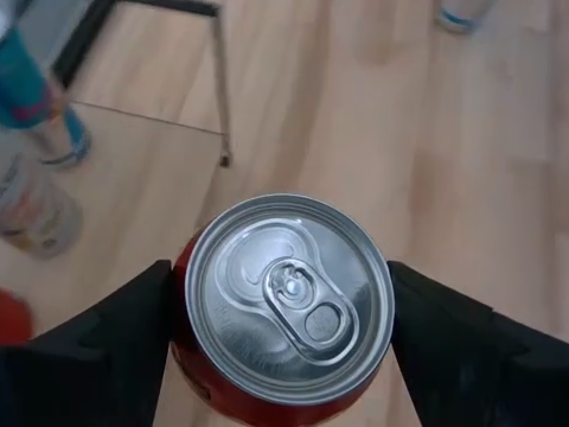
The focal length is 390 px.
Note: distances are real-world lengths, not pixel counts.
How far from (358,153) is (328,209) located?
0.313 m

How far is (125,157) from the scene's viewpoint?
0.334m

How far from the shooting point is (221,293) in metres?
0.091

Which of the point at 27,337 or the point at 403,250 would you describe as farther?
the point at 403,250

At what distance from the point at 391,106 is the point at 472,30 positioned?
0.163 metres

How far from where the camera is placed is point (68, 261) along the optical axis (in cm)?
29.4

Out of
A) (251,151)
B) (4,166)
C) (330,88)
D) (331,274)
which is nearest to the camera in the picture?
(331,274)

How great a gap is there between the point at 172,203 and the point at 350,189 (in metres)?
0.176

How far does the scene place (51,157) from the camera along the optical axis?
0.988 ft

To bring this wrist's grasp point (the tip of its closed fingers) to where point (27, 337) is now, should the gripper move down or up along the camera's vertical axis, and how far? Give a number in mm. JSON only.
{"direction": "down", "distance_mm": 71}

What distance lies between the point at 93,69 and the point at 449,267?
0.435 metres

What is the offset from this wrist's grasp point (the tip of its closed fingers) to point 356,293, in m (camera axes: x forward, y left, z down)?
(-0.012, -0.017, 0.000)

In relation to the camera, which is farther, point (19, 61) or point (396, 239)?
point (396, 239)

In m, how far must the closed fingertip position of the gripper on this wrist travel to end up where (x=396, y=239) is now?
0.284

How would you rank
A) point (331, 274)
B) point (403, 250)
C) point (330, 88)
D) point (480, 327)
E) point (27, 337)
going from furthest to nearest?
1. point (330, 88)
2. point (403, 250)
3. point (27, 337)
4. point (331, 274)
5. point (480, 327)

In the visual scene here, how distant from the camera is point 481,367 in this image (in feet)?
0.228

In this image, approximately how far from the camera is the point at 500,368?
0.214 feet

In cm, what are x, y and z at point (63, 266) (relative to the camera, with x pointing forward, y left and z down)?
(29.2, 17.7, 4.2)

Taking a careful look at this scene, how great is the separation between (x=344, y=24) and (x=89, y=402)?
0.509m

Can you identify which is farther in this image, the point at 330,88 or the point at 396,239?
the point at 330,88

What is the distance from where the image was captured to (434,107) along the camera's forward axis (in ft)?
1.436

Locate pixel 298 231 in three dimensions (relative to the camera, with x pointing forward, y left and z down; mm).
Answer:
(103, -3, 5)

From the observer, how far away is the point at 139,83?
42.2cm

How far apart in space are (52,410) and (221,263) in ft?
0.176

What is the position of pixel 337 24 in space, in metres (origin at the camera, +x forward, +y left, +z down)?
(0.477, -0.064, -0.232)

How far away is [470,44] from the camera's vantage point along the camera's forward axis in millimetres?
479

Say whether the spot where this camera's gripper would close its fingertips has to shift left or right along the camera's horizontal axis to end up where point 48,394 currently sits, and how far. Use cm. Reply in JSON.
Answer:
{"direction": "left", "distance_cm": 2.8}
